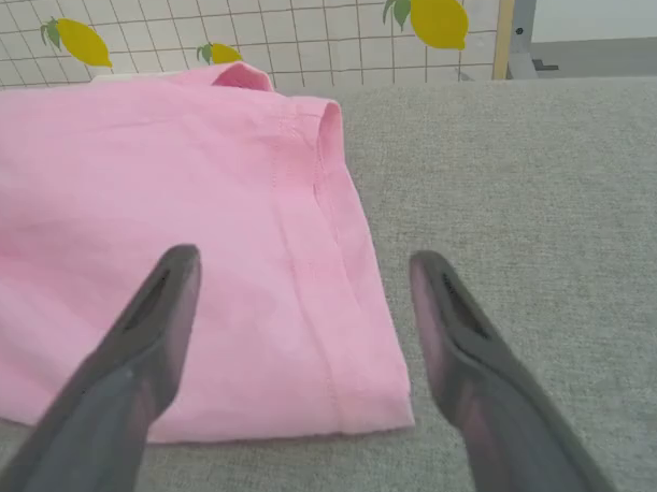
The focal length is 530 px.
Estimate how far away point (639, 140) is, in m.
0.24
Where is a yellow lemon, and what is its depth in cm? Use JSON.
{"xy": [58, 31], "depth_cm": 92.3}
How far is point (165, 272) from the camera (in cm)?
9.7
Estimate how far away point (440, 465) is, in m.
0.14
